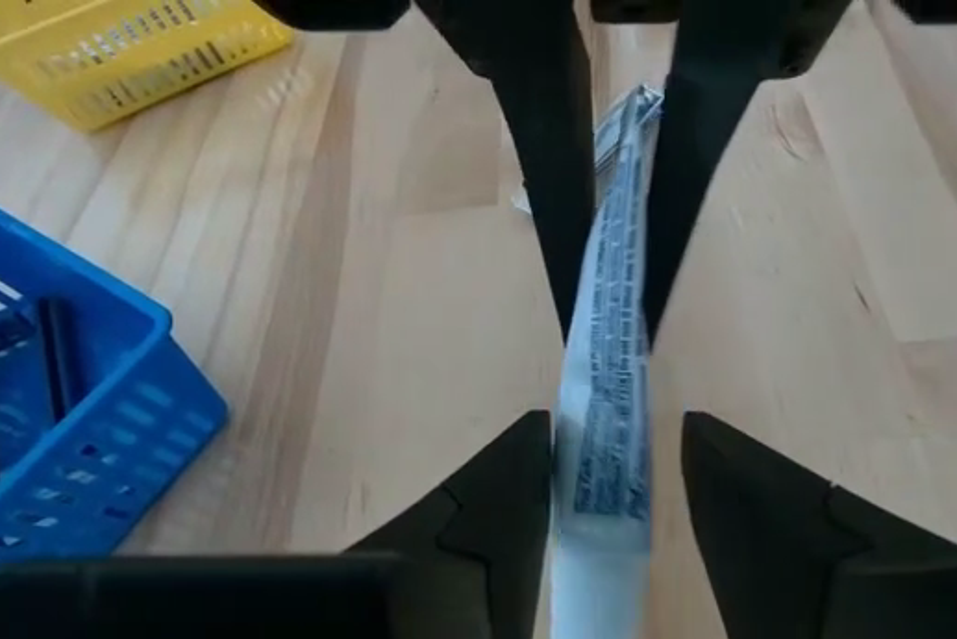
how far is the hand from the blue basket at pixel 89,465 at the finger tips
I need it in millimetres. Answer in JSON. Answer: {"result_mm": 158}
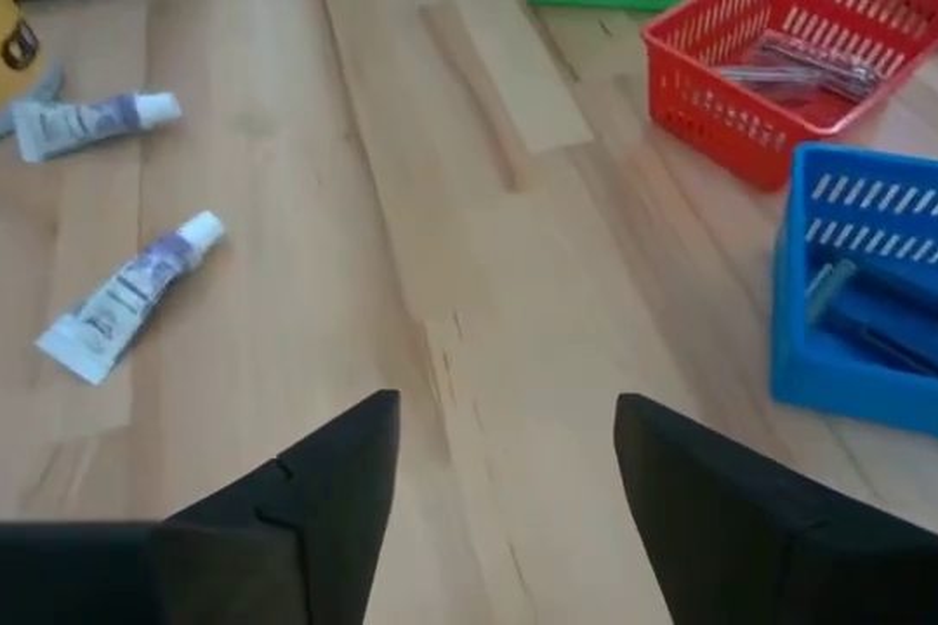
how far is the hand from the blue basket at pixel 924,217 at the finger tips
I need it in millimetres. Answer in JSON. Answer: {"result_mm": 254}
